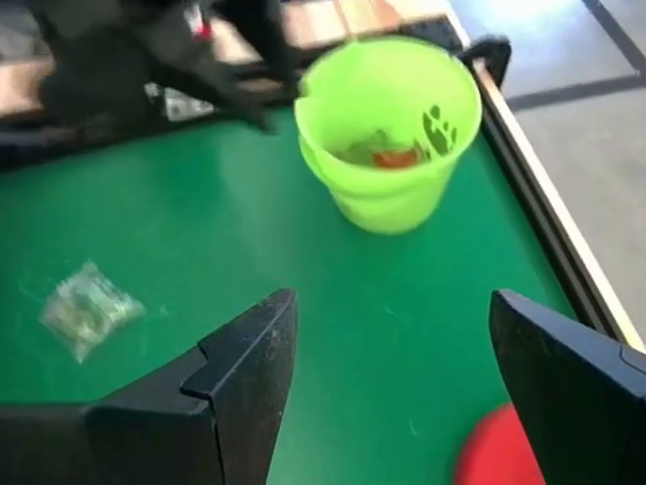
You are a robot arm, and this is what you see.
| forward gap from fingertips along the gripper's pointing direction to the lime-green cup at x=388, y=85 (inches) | 13.5 |
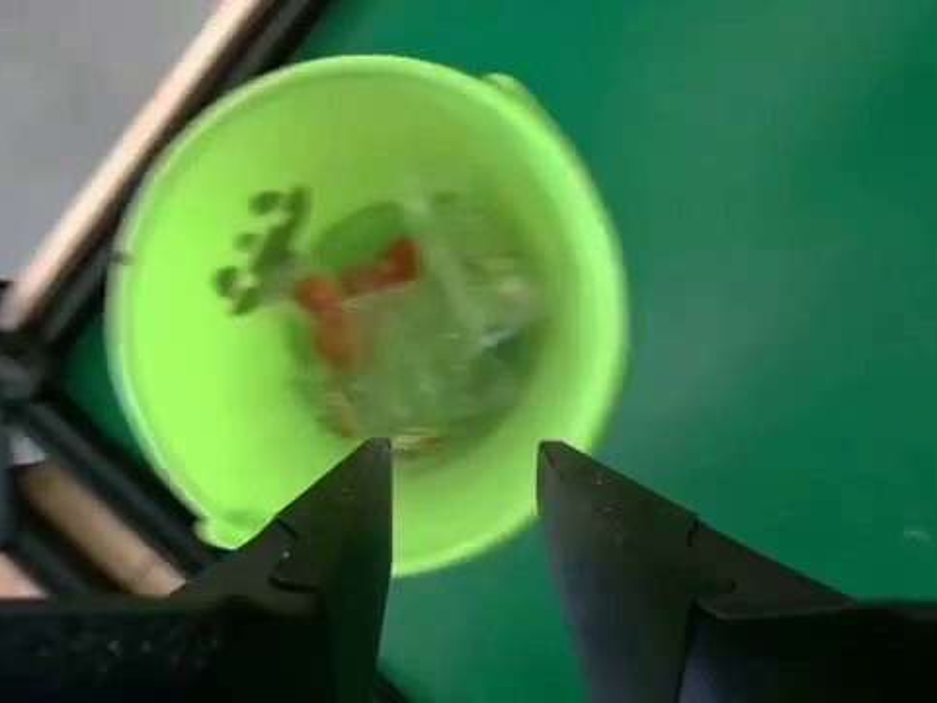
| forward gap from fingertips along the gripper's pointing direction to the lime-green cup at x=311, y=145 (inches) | 5.2 |
